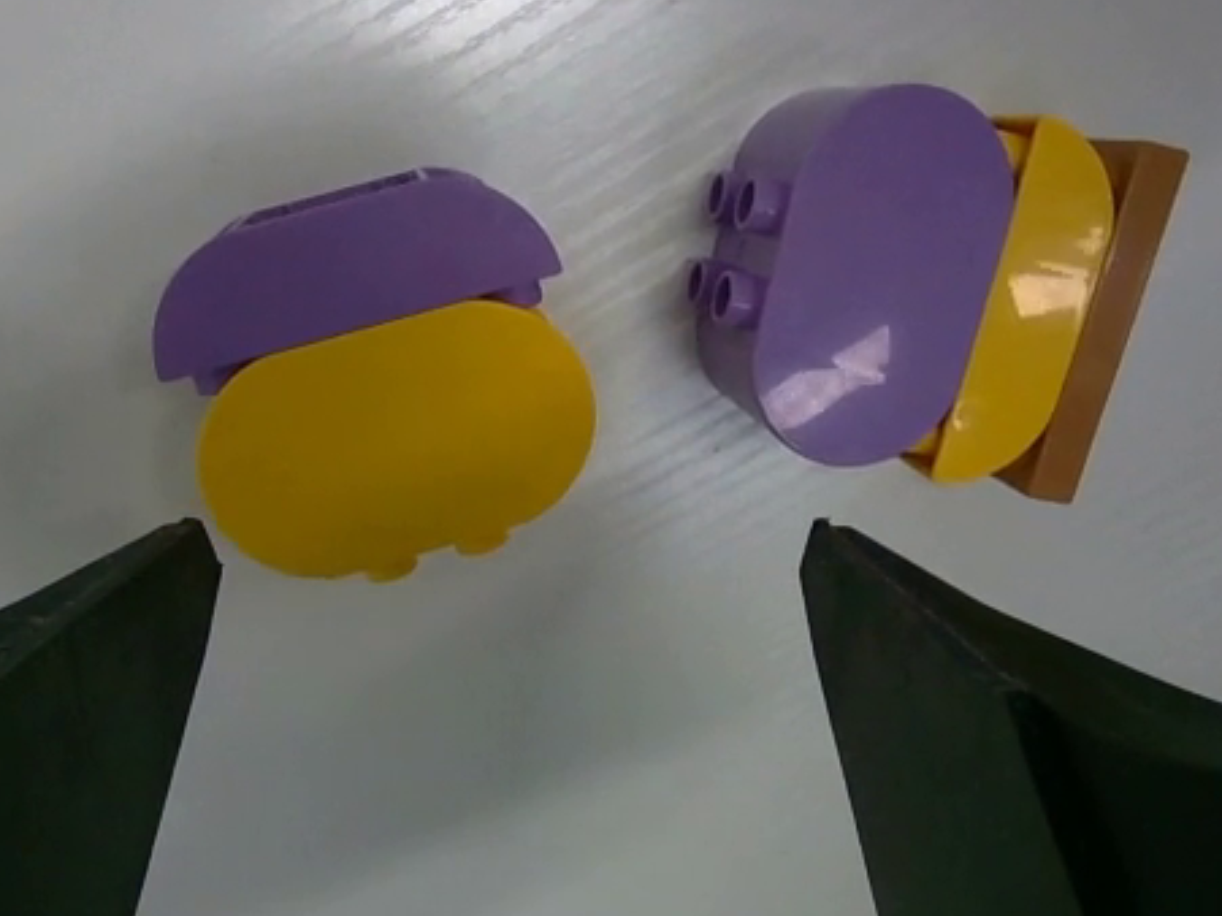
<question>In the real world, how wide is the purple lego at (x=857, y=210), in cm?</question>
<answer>~4.6 cm</answer>
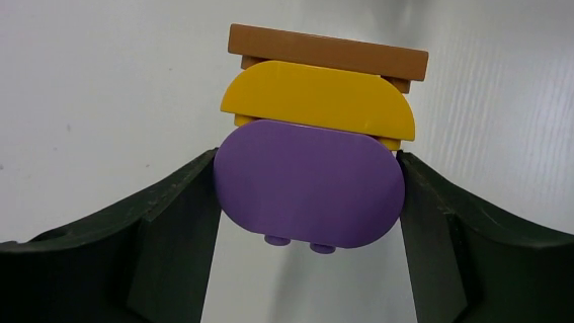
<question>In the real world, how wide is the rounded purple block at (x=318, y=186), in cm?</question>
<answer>~3.6 cm</answer>
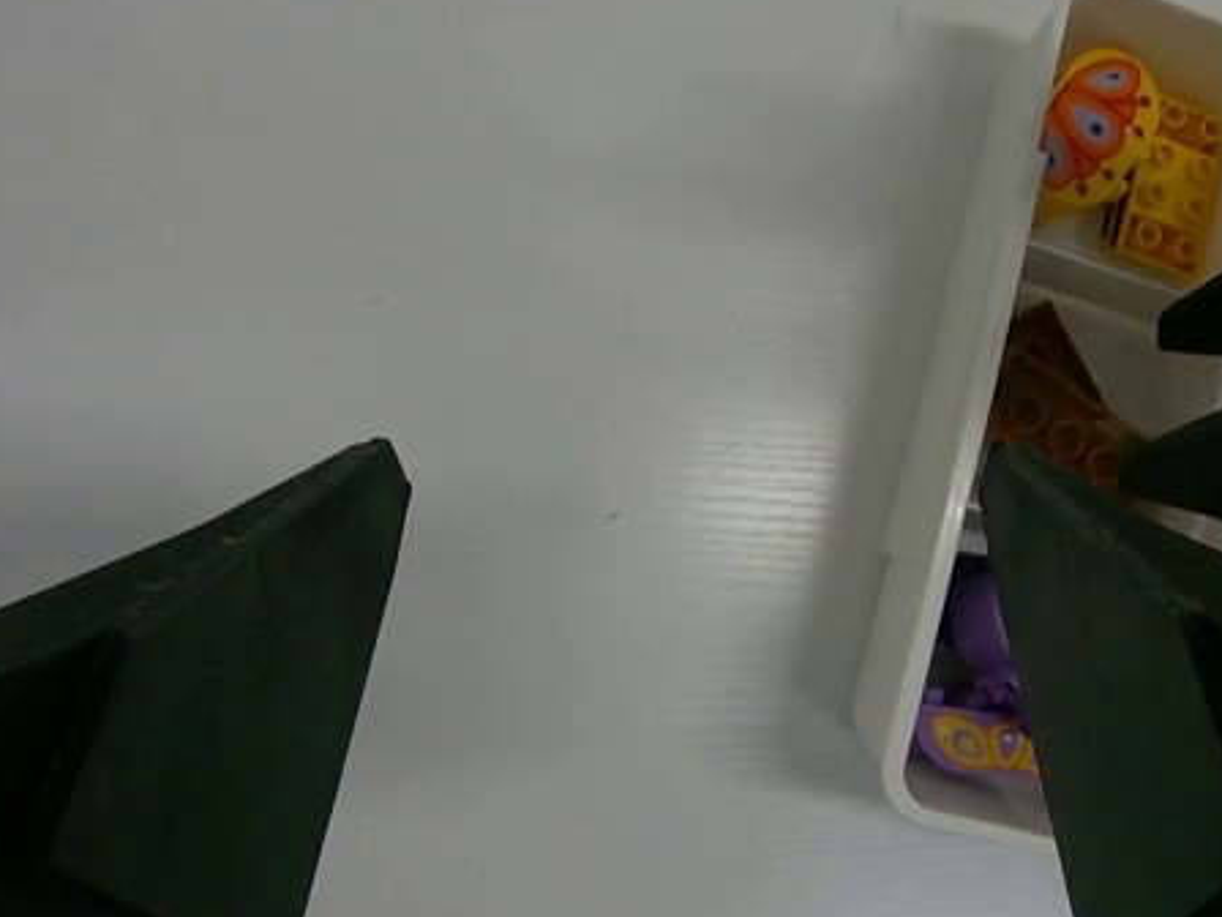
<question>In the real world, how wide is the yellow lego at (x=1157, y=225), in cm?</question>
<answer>~3.3 cm</answer>
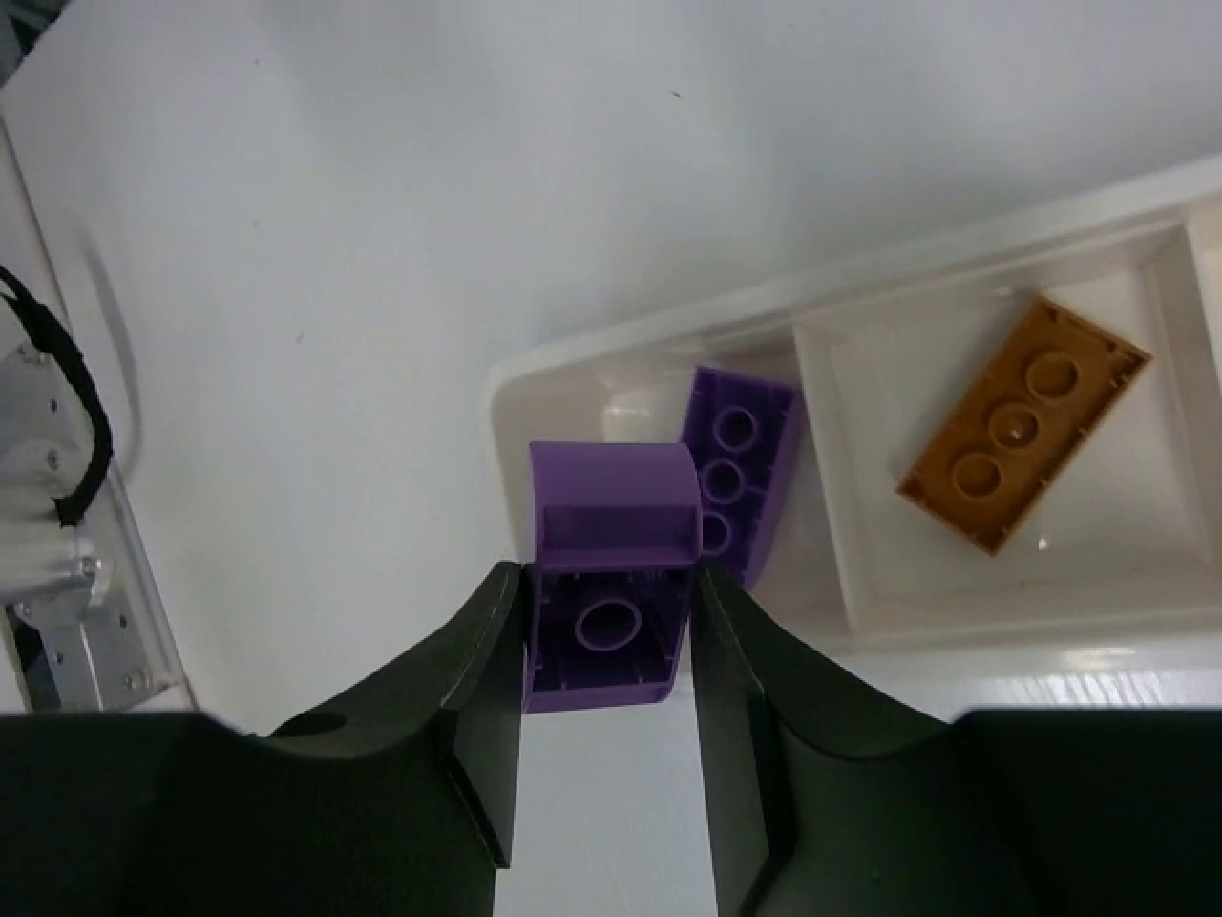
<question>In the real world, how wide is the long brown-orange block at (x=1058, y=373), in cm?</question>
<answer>~3.1 cm</answer>
